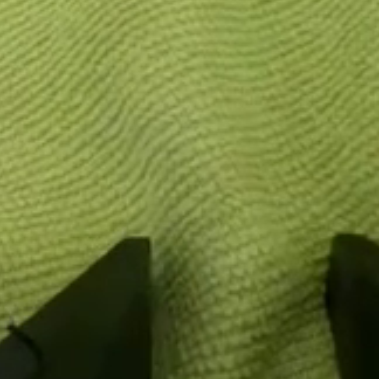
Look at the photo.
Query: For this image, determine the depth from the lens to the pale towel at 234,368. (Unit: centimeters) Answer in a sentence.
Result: The z-distance from the camera to the pale towel at 234,368 is 10.6 cm.
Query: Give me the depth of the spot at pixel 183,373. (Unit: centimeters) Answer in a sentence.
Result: The spot at pixel 183,373 sits 10.7 cm from the camera.
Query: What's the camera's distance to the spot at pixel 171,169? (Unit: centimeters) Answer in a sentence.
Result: From the viewpoint of this photo, the spot at pixel 171,169 is 11.6 cm away.
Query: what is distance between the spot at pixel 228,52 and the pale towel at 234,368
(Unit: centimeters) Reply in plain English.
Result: Straight-line distance, the spot at pixel 228,52 to the pale towel at 234,368: 5.0 cm.
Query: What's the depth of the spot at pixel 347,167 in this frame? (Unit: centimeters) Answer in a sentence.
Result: From where the picture was taken, the spot at pixel 347,167 is about 11.4 cm away.
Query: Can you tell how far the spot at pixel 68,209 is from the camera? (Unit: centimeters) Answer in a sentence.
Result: Measured from the camera, the spot at pixel 68,209 is 12.1 cm away.
